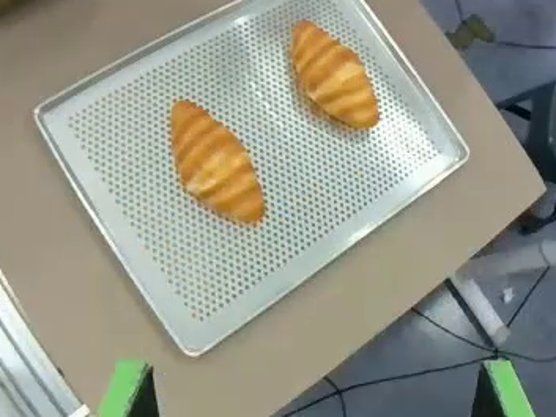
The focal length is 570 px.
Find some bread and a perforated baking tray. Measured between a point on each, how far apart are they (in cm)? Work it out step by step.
Bread: pixel (213, 161), depth ~ 54.9 cm
Perforated baking tray: pixel (207, 271), depth ~ 57.2 cm
Difference across the image ~ 11.1 cm
Depth difference = 57.2 - 54.9 = 2.3 cm
Total distance = sqrt(difference across the image**2 + depth difference**2) = sqrt(11.1**2 + 2.3**2) = 11.3 cm
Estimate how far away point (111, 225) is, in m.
0.555
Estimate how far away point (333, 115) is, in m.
0.632
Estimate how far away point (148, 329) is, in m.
0.548
